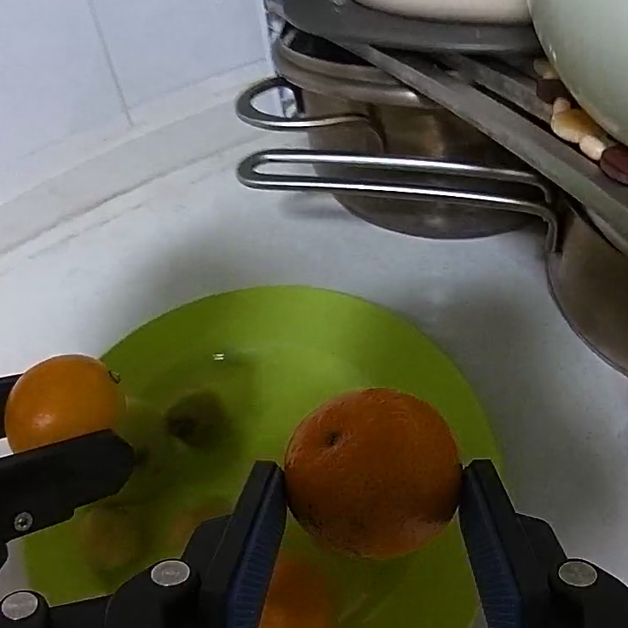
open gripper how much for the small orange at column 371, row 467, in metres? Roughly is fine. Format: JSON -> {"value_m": 0.04}
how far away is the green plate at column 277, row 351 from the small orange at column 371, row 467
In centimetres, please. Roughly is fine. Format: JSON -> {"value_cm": 17}
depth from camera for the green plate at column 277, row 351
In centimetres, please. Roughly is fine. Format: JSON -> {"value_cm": 27}
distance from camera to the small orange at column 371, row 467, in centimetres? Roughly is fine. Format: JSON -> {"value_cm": 11}
